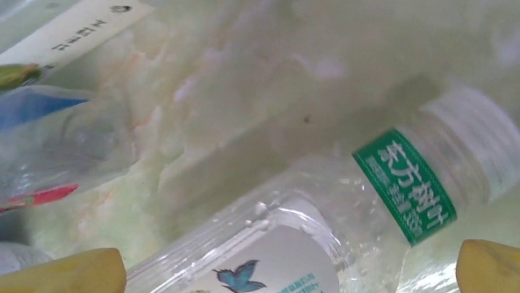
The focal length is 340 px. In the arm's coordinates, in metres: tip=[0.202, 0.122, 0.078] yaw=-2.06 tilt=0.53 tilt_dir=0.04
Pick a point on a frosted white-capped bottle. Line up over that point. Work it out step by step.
Frosted white-capped bottle: at (299, 260)
Where the gripper would land: (300, 248)
Offset right in the picture ~ 0.000 m
Offset up in the picture ~ -0.004 m
Picture right, in the arm's axes = (cos(yaw), sin(yaw)) = (cos(-2.06), sin(-2.06)) = (-0.470, -0.883)
Picture up, in the arm's axes = (-sin(yaw), cos(yaw)) = (0.883, -0.470)
Move = offset right * picture right + offset up * picture up = 0.000 * (-0.470, -0.883) + (-0.004) * (0.883, -0.470) = (-0.004, 0.002) m
Goal = tip + move = (0.202, 0.122) + (-0.004, 0.002) = (0.198, 0.124) m
Length of the move = sqrt((-0.004)**2 + 0.002**2) = 0.004 m
Lined up to begin with (within 0.02 m)? 0.004 < 0.02, so yes
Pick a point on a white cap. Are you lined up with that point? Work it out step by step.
White cap: at (479, 122)
Where the gripper would land: (300, 248)
Offset right in the picture ~ 0.056 m
Offset up in the picture ~ 0.037 m
Picture right, in the arm's axes = (cos(yaw), sin(yaw)) = (cos(-2.06), sin(-2.06)) = (-0.470, -0.883)
Picture up, in the arm's axes = (-sin(yaw), cos(yaw)) = (0.883, -0.470)
Move = offset right * picture right + offset up * picture up = 0.056 * (-0.470, -0.883) + 0.037 * (0.883, -0.470) = (0.006, -0.067) m
Goal = tip + move = (0.202, 0.122) + (0.006, -0.067) = (0.208, 0.055) m
Length of the move = sqrt(0.006**2 + (-0.067)**2) = 0.067 m
Lined up (within 0.02 m)? 0.067 >= 0.02, so no
